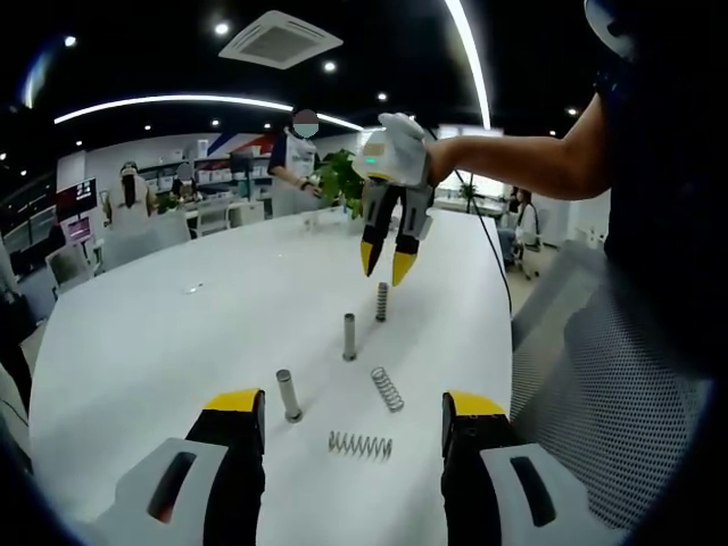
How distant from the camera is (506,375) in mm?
228

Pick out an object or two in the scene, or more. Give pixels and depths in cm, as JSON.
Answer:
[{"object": "loose spring", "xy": [361, 445], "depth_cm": 16.6}]

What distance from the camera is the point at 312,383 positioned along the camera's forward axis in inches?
9.15

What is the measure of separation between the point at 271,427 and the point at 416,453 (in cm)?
12.8

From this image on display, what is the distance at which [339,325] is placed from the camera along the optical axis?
1.100 ft

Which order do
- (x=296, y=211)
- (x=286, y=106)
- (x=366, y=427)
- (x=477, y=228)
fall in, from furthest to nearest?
(x=286, y=106), (x=296, y=211), (x=477, y=228), (x=366, y=427)

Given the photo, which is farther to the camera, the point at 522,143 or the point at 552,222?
the point at 552,222

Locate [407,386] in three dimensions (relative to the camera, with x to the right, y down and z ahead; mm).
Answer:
(51, 108, 230)

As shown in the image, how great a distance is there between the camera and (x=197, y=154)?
3.781 m

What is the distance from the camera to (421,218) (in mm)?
269

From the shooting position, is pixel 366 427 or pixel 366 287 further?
pixel 366 287

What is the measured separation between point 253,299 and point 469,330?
36.3cm

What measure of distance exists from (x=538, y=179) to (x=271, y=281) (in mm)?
511

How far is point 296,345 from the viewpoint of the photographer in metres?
0.292

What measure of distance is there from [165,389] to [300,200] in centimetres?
136.6

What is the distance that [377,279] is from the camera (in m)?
0.491

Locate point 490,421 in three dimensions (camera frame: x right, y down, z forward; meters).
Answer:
(0.054, 0.057, 0.075)

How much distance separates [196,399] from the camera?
18.8 centimetres
